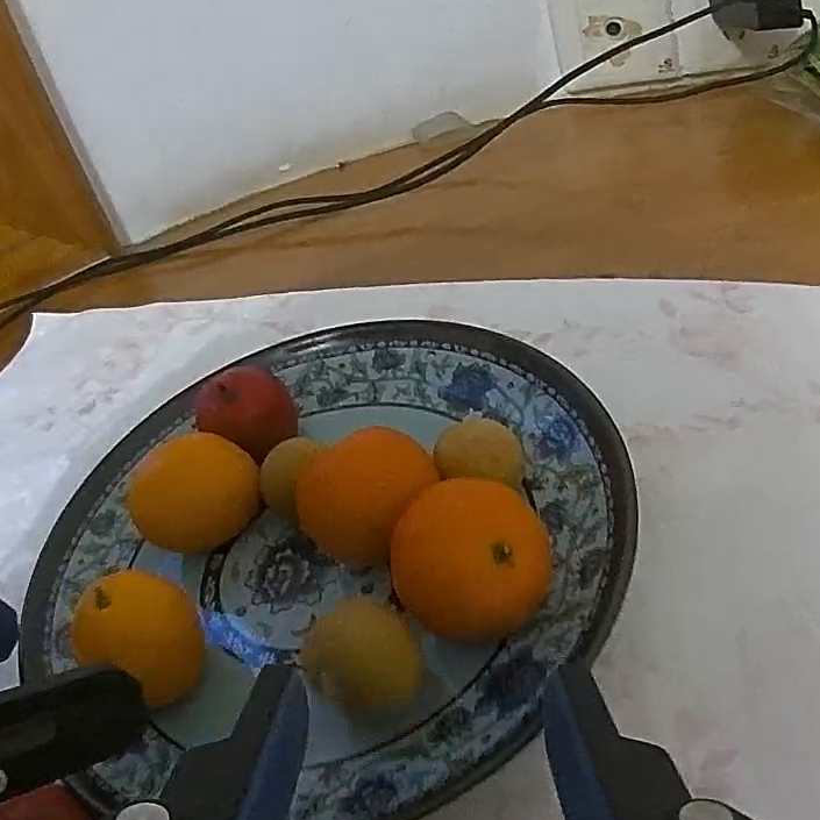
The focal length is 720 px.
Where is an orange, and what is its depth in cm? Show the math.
Pixel: (470, 555)
Edges: (471, 478), (471, 641)
Apparent span = 641 - 478 = 163 px
Real span ≈ 3.5 cm
Depth = focal length × real span / apparent span = 720 × 3.5 / 163 = 15.5 cm
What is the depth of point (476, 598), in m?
0.146
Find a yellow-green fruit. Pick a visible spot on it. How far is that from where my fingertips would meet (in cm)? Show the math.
Where the fingertips would meet: at (433, 698), depth ≈ 12.9 cm
Yellow-green fruit: at (359, 655), depth ≈ 14.6 cm
Forward = object depth - fingertip depth = 14.6 - 12.9 = 1.7 cm
Right of the fingertips ≈ -1.5 cm
Down from the fingertips ≈ -0.4 cm
Distance = √(forward² + right² + down²) = √(1.7² + (-1.5)² + (-0.4)²) = 2.3 cm
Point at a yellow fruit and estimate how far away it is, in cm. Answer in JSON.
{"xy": [134, 624], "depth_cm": 16.0}
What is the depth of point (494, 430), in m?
0.182
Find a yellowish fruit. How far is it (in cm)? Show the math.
Pixel: (476, 450)
Edges: (436, 443), (522, 455)
Apparent span = √((522 - 436)² + (455 - 443)²) = 87 px
Real span ≈ 2.2 cm
Depth = focal length × real span / apparent span = 720 × 2.2 / 87 = 18.2 cm
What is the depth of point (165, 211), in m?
0.453
